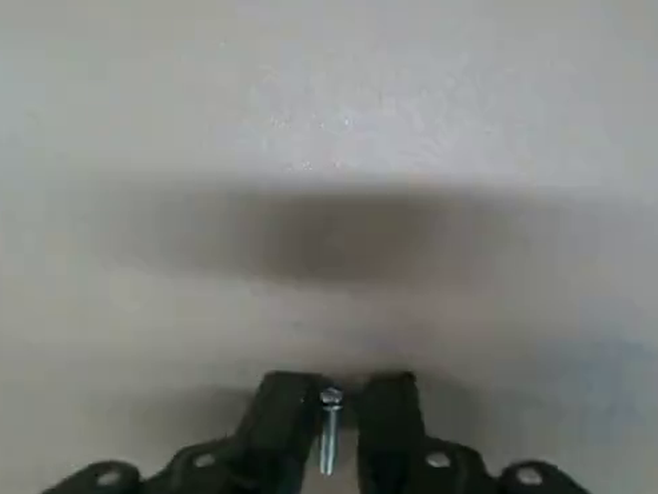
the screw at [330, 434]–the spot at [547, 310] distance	3 inches
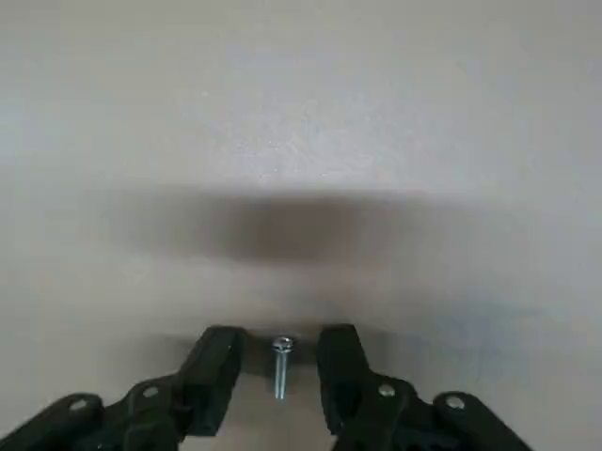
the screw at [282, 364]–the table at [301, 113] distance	4 inches
